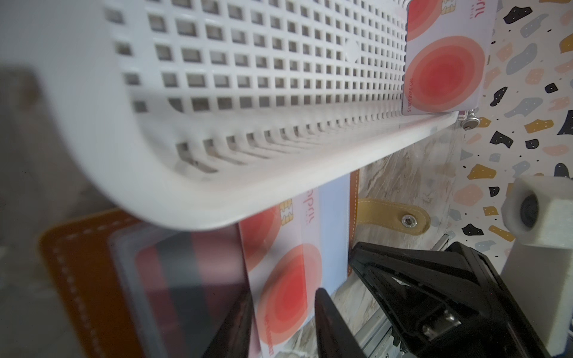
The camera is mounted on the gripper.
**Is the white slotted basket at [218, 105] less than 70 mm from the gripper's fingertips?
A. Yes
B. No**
B

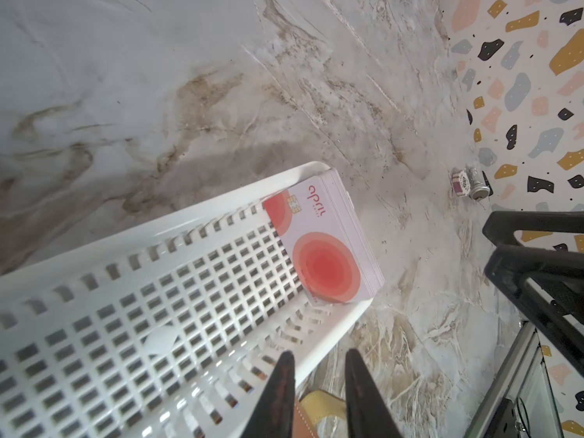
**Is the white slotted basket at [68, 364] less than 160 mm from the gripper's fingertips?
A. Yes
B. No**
A

